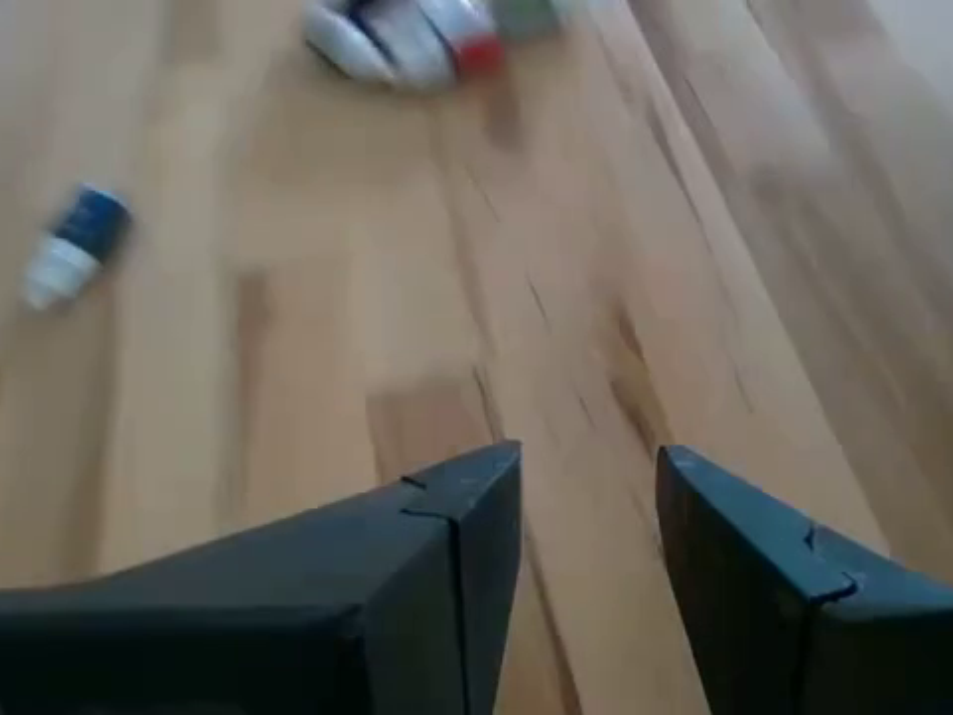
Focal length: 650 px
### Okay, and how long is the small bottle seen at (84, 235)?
0.051 metres

